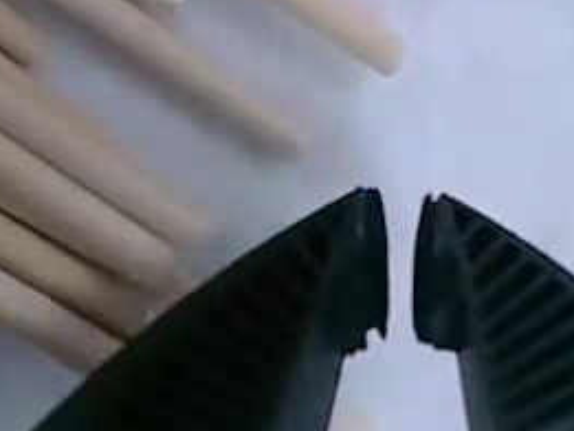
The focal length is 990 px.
At what distance from the camera does the spot at pixel (517, 56) appear?
Options: 49 millimeters | 249 millimeters | 145 millimeters | 84 millimeters
145 millimeters
From this vantage point, how far off is the spot at pixel (524, 67)?
Options: 67 millimeters | 31 millimeters | 145 millimeters
145 millimeters
What is the distance between the camera and the spot at pixel (256, 16)?
Options: 284 millimeters | 141 millimeters
141 millimeters
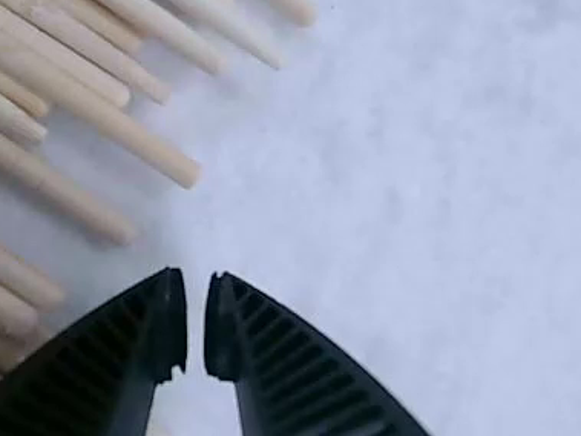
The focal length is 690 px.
At what distance from the camera does the spot at pixel (74, 419) appear?
Options: 93 millimeters | 64 millimeters
93 millimeters
From this vantage point, how far off is the spot at pixel (186, 138)?
Options: 228 millimeters | 143 millimeters
143 millimeters
What is the distance between the camera and the spot at pixel (227, 99)?
Options: 302 millimeters | 211 millimeters | 147 millimeters | 103 millimeters
147 millimeters
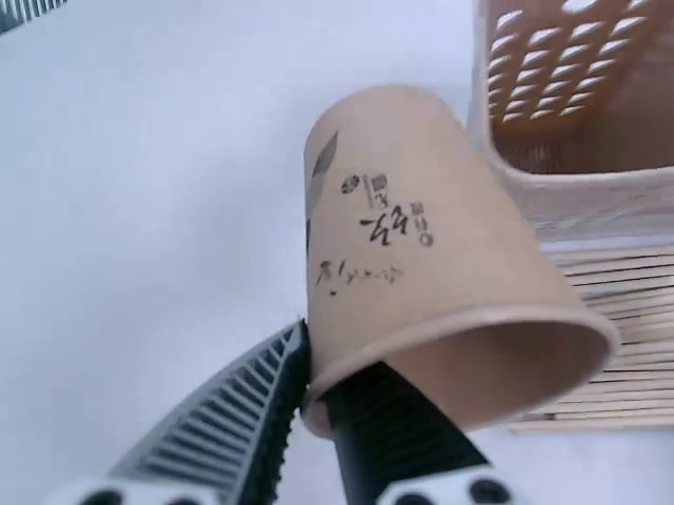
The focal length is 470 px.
At what distance from the camera does the spot at pixel (603, 398) appear?
Options: 271 millimeters | 543 millimeters
271 millimeters
From this vantage point, how far off is the spot at pixel (582, 468)?
Options: 271 millimeters | 525 millimeters
271 millimeters
What is the distance between the camera and the spot at pixel (218, 324)?
Options: 133 millimeters | 209 millimeters | 328 millimeters
328 millimeters
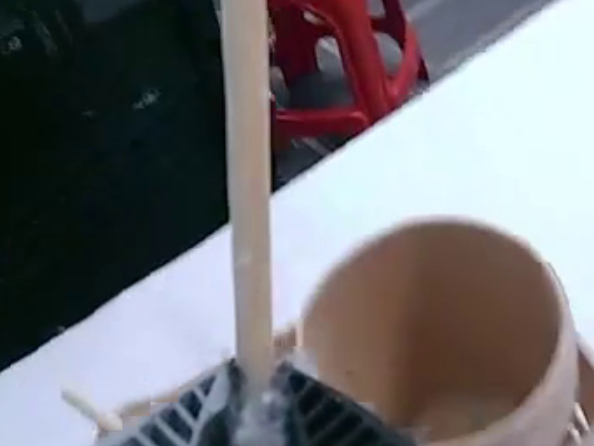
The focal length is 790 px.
At what distance from the camera does the spot at pixel (362, 277) appear?
Options: 1076 millimeters | 515 millimeters | 246 millimeters | 2249 millimeters
246 millimeters
From this vantage point, how far off is the spot at pixel (48, 14)?
Options: 105 millimeters | 328 millimeters | 578 millimeters | 186 millimeters
578 millimeters
What is the distance between the camera and the spot at pixel (14, 324)?
Options: 530 millimeters | 1154 millimeters | 782 millimeters | 1703 millimeters
782 millimeters
